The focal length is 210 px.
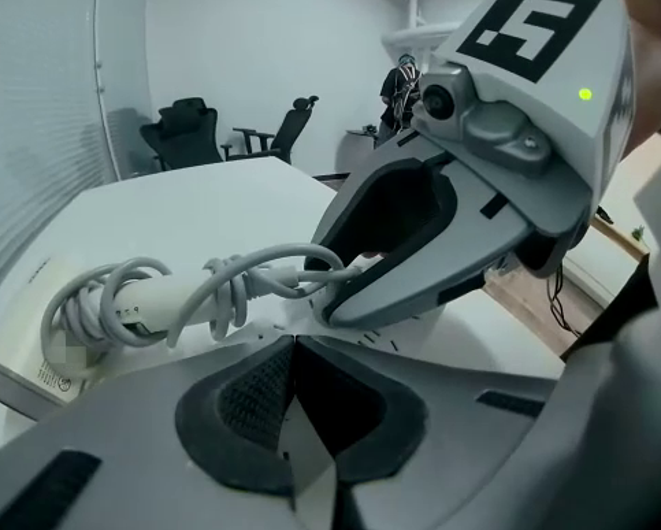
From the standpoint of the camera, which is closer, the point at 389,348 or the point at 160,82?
the point at 389,348

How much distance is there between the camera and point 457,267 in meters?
0.074

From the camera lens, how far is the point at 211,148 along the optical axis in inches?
44.27

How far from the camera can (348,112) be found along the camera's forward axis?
2.316 m

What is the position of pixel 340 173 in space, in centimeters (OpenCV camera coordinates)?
(17.4, -135.9, 289.1)

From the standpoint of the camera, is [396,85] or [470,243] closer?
[470,243]

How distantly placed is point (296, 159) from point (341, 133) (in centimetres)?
75.2

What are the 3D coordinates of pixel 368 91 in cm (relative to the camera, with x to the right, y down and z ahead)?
(62.9, -233.8, 225.0)

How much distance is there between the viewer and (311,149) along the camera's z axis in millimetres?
2402

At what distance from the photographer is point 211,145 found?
1130mm

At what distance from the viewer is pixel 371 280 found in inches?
3.66

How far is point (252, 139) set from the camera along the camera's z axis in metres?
1.907

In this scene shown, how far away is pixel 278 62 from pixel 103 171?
2099mm

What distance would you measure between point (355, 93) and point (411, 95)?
3.893 ft

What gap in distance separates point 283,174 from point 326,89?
2.402 metres

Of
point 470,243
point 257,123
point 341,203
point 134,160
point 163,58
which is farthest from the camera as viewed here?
point 257,123

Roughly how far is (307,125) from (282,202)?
7.938 feet

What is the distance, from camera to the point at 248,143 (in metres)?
1.844

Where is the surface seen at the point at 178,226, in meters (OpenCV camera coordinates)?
(-0.215, -0.050, 0.240)

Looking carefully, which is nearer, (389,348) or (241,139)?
(389,348)

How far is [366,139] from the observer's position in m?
2.734

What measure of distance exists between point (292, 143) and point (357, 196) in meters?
2.110

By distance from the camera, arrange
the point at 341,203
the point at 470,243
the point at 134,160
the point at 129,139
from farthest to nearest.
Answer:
the point at 134,160, the point at 129,139, the point at 341,203, the point at 470,243
